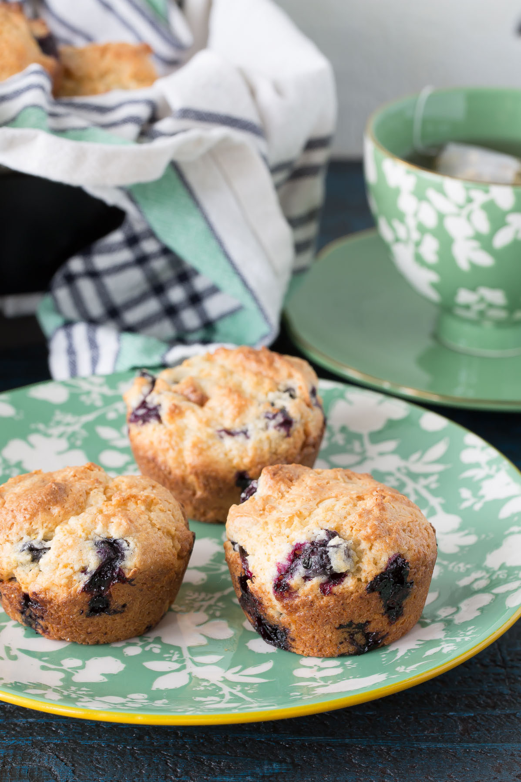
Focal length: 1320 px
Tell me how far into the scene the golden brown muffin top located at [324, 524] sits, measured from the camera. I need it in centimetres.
44.0 cm
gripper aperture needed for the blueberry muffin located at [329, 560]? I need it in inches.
2.8 in
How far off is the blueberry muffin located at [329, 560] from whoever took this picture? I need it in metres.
0.431 m
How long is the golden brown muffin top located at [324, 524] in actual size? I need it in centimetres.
6.9 cm
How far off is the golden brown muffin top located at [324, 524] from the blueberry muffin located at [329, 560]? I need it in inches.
0.6 in
